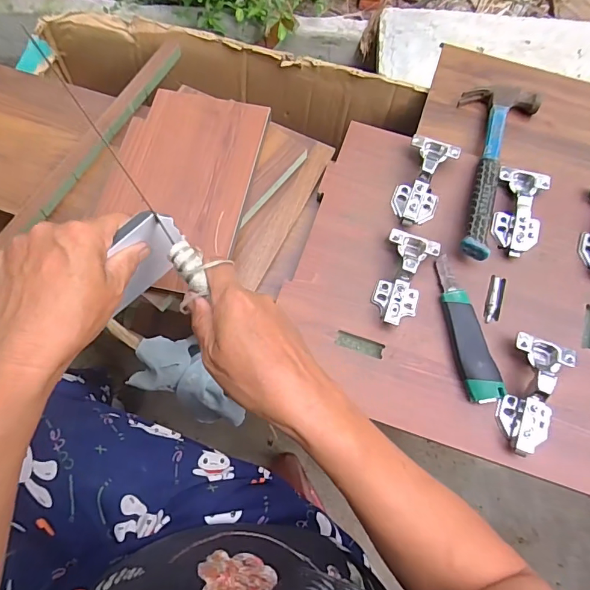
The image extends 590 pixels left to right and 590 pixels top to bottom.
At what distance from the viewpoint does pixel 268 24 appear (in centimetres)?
121.1

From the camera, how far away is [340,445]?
28.3cm

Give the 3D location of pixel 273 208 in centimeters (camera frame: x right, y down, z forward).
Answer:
(-2.7, -10.7, 54.1)

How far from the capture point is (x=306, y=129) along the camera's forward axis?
0.705m

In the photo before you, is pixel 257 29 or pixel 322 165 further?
pixel 257 29

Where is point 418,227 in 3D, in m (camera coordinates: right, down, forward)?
(0.145, -0.080, 0.518)

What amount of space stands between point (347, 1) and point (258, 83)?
923mm

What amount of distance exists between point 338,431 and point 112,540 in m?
0.251

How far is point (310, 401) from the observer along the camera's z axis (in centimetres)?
28.3

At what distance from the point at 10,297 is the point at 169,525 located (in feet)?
0.794

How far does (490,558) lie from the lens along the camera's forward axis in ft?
0.971

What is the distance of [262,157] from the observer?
54.5 centimetres

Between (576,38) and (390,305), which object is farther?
(576,38)

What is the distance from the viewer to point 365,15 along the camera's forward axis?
132.5 cm

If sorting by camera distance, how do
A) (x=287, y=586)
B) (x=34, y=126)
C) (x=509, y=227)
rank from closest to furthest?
(x=287, y=586) → (x=509, y=227) → (x=34, y=126)

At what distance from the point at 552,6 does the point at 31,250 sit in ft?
5.276

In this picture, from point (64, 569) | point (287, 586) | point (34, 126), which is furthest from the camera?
point (34, 126)

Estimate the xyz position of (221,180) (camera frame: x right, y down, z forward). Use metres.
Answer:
(-0.087, -0.136, 0.520)

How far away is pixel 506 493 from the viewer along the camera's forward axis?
0.941m

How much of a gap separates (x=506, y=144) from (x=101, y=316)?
55.6cm

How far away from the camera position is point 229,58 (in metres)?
0.636

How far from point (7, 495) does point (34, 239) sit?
15.0 centimetres

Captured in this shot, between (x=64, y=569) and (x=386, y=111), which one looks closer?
(x=64, y=569)
